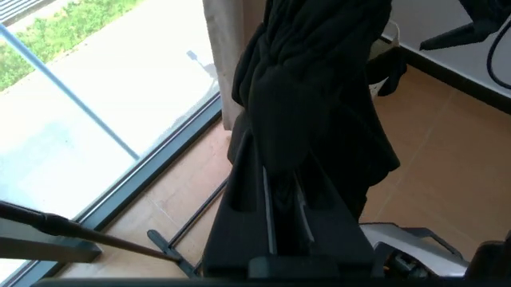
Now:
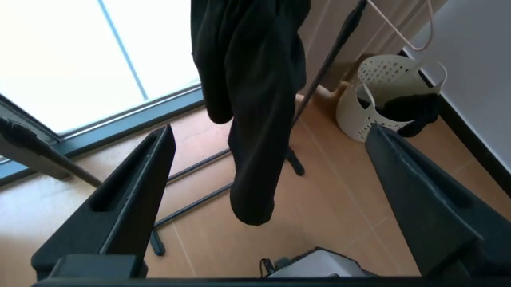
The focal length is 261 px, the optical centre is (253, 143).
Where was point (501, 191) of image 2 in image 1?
[490, 109]
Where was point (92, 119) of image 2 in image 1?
[98, 193]
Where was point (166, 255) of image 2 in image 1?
out of view
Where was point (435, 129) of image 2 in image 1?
[410, 77]
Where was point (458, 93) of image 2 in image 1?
[416, 38]
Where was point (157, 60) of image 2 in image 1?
[139, 115]
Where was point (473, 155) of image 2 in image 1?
[453, 87]
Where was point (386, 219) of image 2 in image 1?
[402, 175]
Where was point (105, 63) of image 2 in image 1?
[94, 137]
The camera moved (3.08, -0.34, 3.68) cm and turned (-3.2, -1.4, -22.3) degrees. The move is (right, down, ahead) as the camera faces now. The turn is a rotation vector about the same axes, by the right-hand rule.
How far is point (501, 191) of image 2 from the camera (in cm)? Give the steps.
Match in image 1: (490, 109)
Lens distortion: small
With the camera's turn undone = (490, 109) rotated by (3.2, 1.4, 22.3) degrees = (499, 190)
Disparity in x = 499 − 501 = -2 px, too small to triangulate
Depth ≈ 140.0 cm
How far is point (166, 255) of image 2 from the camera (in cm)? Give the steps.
Match in image 1: out of view, so can't triangulate
Depth ≈ 111.8 cm
